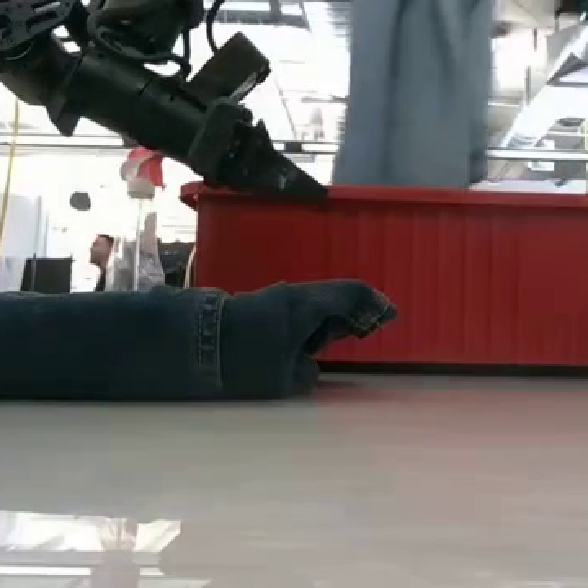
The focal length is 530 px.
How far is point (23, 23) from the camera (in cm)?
37.8
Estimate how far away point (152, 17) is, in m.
0.406
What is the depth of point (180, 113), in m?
0.405
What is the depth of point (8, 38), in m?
0.376
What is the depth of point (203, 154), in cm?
35.2
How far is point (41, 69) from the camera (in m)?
0.396
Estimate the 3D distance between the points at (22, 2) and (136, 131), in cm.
11.1
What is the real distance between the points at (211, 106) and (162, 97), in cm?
8.2
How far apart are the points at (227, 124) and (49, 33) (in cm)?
16.9
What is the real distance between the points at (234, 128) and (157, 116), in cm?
9.1
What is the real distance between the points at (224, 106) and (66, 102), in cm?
14.1
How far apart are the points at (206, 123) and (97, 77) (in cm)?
11.4
